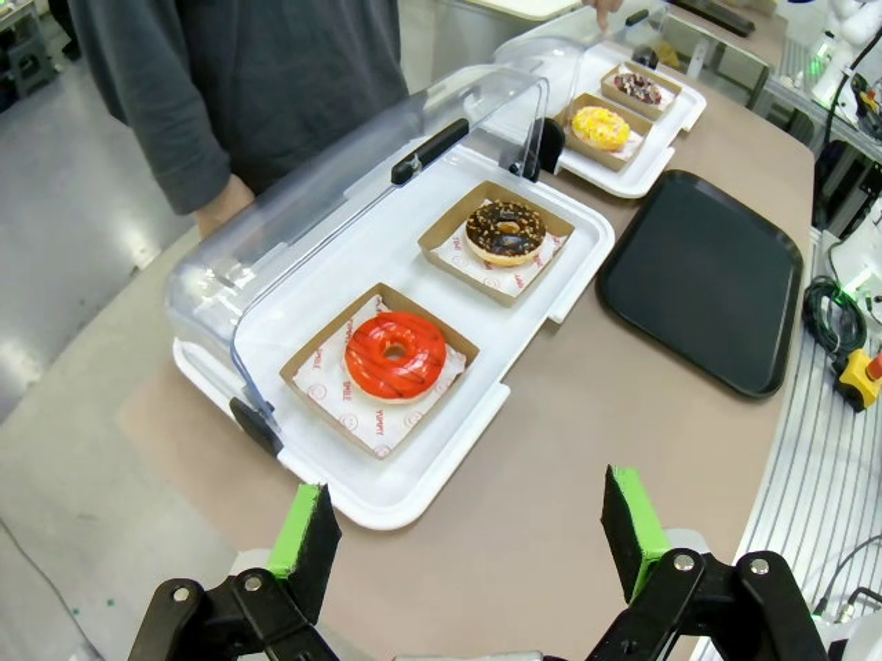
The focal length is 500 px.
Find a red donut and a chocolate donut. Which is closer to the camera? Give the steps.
Red donut: pixel (396, 351), depth ≈ 46.9 cm
Chocolate donut: pixel (503, 233), depth ≈ 56.4 cm
Comparison: 46.9 < 56.4
Closer: red donut
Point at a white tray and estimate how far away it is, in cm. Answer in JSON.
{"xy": [383, 495], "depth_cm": 41.8}
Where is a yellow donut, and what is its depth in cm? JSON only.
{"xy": [598, 127], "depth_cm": 69.5}
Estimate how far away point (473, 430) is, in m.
0.440
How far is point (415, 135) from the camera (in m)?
0.406
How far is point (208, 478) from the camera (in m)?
0.427
